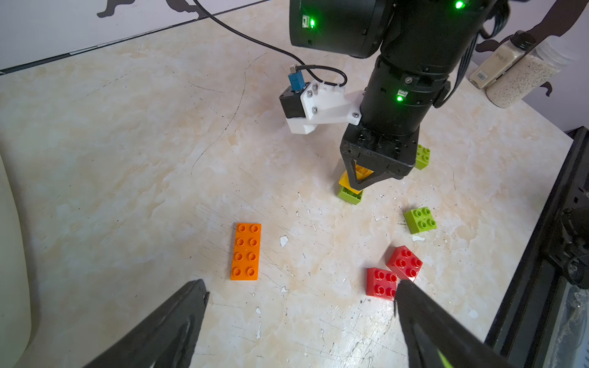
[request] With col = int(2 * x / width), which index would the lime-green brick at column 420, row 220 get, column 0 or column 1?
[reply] column 1
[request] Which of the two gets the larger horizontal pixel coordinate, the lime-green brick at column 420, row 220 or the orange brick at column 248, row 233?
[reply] the lime-green brick
